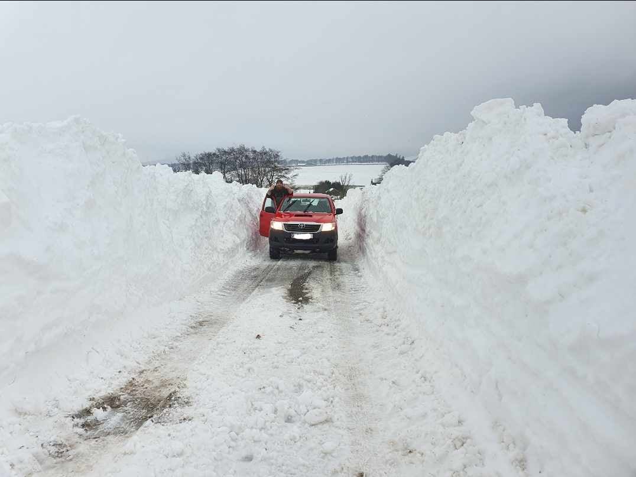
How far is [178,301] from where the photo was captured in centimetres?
617

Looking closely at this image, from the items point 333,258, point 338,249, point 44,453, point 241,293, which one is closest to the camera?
point 44,453

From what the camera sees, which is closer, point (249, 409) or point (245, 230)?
point (249, 409)

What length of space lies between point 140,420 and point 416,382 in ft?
8.67

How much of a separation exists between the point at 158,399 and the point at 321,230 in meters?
6.80

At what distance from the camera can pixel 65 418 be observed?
3.11 metres

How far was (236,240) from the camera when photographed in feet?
34.5

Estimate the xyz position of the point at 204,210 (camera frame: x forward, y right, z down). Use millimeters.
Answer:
(9516, -3052, -761)

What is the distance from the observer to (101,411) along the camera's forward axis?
3227 millimetres

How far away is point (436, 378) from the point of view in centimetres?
365

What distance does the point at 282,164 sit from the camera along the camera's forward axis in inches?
2502

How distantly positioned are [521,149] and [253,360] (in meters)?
3.89

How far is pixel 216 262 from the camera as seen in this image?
8.57 m

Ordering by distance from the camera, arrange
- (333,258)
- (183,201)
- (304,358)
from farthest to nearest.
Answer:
(333,258), (183,201), (304,358)

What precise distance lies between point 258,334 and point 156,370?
1335 millimetres

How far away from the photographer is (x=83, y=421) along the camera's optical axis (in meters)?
3.10

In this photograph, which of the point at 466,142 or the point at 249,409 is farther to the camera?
the point at 466,142

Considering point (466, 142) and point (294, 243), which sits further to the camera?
point (294, 243)

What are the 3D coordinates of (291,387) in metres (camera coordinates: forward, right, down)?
(3.58, -0.27, 1.50)

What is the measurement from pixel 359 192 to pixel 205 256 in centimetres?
1408

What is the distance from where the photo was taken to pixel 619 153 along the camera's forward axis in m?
3.03

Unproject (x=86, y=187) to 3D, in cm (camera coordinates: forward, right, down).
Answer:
(504, -329, -73)

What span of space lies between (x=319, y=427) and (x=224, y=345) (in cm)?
195
